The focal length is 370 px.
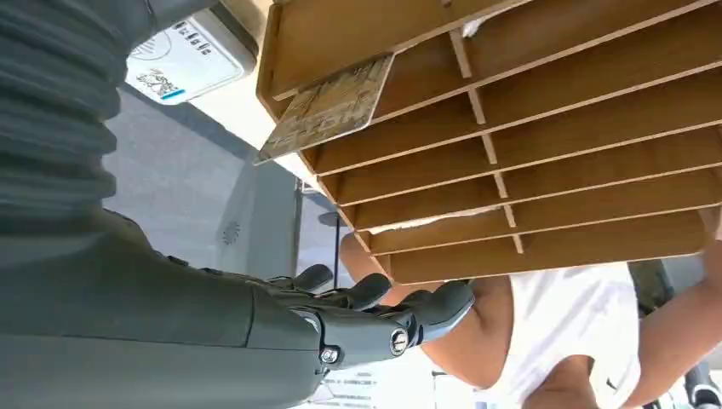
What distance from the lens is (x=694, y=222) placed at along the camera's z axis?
0.211 meters

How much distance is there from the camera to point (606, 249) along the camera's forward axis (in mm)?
225

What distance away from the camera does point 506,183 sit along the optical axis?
0.214 meters

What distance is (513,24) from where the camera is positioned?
0.543 feet

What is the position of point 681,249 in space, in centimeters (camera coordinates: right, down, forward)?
(18.5, 2.4, 21.0)

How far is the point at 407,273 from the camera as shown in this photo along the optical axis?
11.01 inches

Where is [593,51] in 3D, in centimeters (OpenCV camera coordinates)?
(10.6, -7.1, 16.8)

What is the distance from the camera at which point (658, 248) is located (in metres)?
0.215

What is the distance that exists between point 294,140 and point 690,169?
0.616 feet

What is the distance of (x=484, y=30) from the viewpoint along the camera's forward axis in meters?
0.172

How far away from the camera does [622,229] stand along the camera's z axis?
0.739 ft
